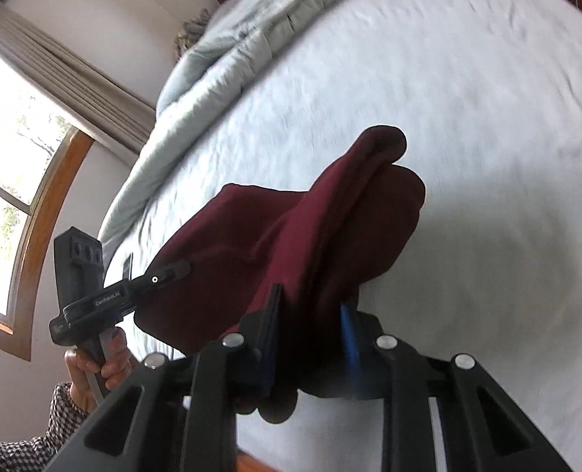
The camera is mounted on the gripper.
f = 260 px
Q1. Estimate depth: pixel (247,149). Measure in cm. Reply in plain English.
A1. Pixel (247,149) has a depth from the camera of 62.1 centimeters.

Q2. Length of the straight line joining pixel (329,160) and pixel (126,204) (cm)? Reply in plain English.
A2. Measured point to point, pixel (329,160) and pixel (126,204) are 78.6 centimeters apart.

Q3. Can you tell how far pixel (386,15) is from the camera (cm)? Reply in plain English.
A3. The depth of pixel (386,15) is 50.9 centimeters.

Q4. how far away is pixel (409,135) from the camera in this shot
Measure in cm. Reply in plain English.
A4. The camera is separated from pixel (409,135) by 33.5 centimeters.

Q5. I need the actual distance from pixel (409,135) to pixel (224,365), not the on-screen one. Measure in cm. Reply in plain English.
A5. The real-world distance between pixel (409,135) and pixel (224,365) is approximately 38.0 centimeters.

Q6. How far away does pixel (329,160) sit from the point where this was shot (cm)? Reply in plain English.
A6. Measured from the camera, pixel (329,160) is 42.8 centimeters away.

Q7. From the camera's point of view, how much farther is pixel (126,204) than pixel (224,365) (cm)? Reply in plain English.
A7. The front-to-back separation from pixel (224,365) back to pixel (126,204) is 75.4 centimeters.

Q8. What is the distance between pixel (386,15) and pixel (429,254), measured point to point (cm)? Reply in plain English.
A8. The distance separating pixel (386,15) and pixel (429,254) is roughly 71.8 centimeters.

